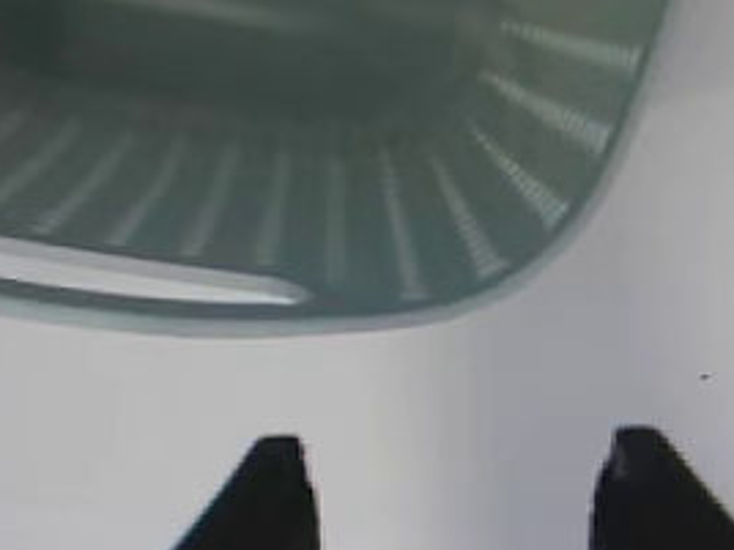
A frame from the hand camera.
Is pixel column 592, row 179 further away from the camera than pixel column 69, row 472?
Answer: No.
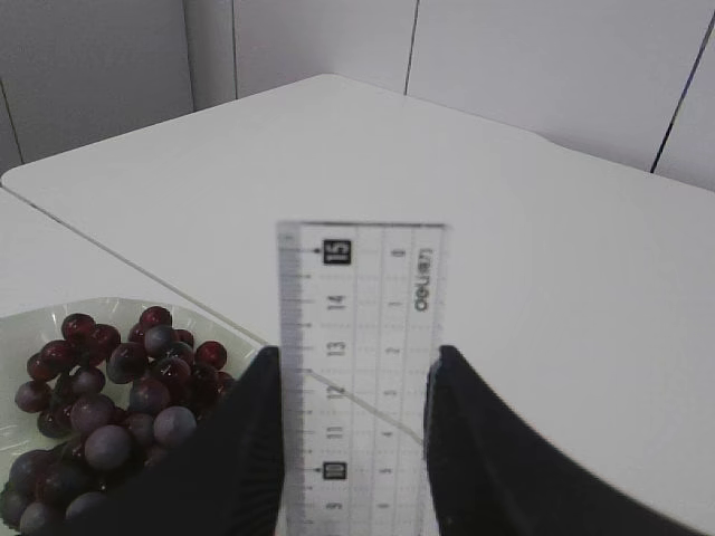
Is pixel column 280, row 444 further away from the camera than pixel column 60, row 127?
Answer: No.
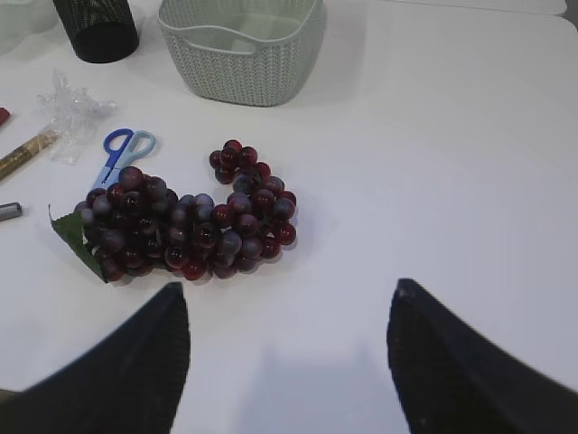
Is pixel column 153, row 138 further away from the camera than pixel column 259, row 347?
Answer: Yes.
